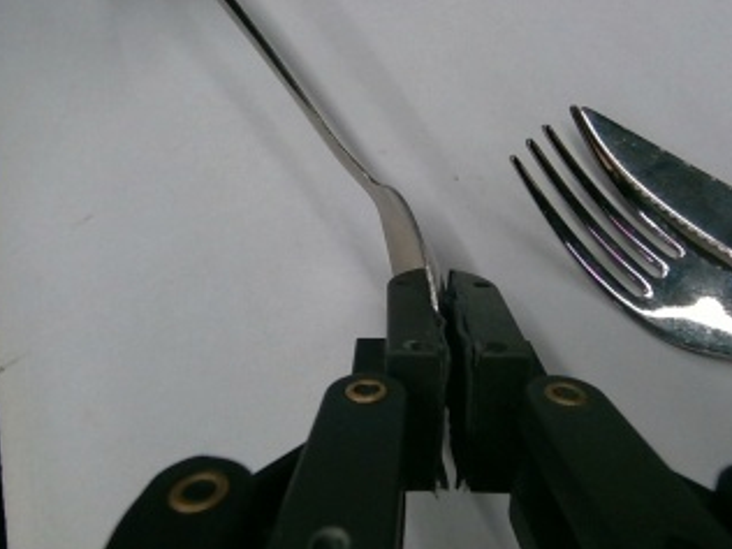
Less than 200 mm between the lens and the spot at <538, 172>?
Yes.
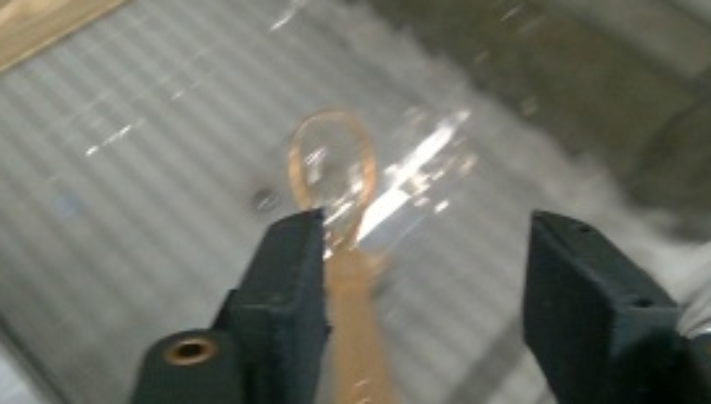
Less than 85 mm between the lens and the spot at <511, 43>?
No.
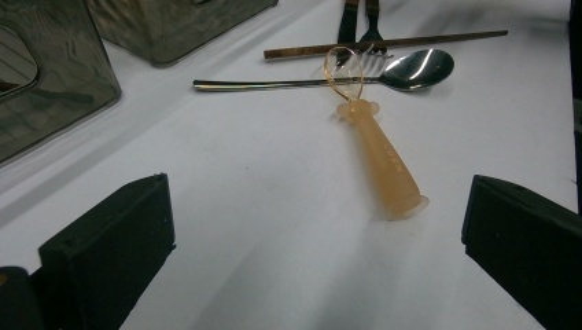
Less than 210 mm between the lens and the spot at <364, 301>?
Yes.
